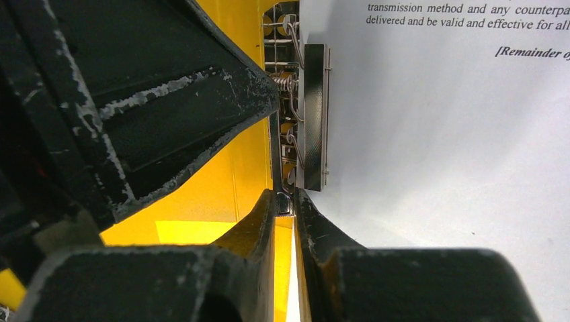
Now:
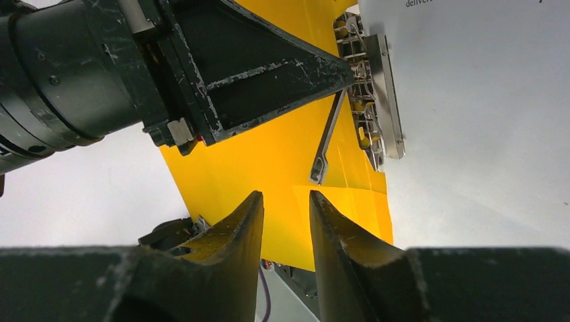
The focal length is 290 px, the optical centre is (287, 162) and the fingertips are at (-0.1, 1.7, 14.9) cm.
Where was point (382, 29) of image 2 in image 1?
[325, 40]
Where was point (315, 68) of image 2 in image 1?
[245, 85]
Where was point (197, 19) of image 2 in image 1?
out of view
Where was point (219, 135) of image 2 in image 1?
[127, 211]
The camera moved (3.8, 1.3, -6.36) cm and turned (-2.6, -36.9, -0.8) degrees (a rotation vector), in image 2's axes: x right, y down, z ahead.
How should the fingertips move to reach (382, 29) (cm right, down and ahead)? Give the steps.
In image 1: (325, 40)
Lens distortion: small
With the camera's turn undone = (325, 40) rotated by (2.6, 36.9, 0.8) degrees = (579, -26)
Shift in x = 579 - 382 = 197 px
Pixels from centre = 579 - 287 = 292 px
Depth = (focal length × move right - pixels from centre × move ahead) / shift = (290 × 3.8 - 292 × (-6.36)) / 197 = (1102 - (-1857.12)) / 197 = 2959.12 / 197 = 15.0 cm
Right of the camera = (x - centre x) × depth / focal length = (382 - 287) × 15.0 / 290 = 4.9 cm
Down from the camera = (y - centre y) × depth / focal length = (29 - 162) × 15.0 / 290 = -6.9 cm
From the fingertips = (right, down, depth) - fingertips = (4.9, -6.9, 15.0) - (-0.1, 1.7, 14.9) = (5.0, -8.6, 0.1) cm
Between the fingers? no
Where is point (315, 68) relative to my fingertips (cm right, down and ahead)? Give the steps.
In image 1: (245, 85)
Lens distortion: small
With the camera's turn undone = (245, 85) rotated by (2.6, 36.9, 0.8) degrees = (448, 60)
Shift in x = 448 - 315 = 133 px
Pixels from centre = 448 - 287 = 161 px
Depth = (focal length × move right - pixels from centre × move ahead) / shift = (290 × 3.8 - 161 × (-6.36)) / 133 = (1102 - (-1023.96)) / 133 = 2125.96 / 133 = 16.0 cm
Right of the camera = (x - centre x) × depth / focal length = (315 - 287) × 16.0 / 290 = 1.5 cm
Down from the camera = (y - centre y) × depth / focal length = (68 - 162) × 16.0 / 290 = -5.2 cm
From the fingertips = (right, down, depth) - fingertips = (1.5, -5.2, 16.0) - (-0.1, 1.7, 14.9) = (1.6, -6.9, 1.1) cm
Between the fingers? no
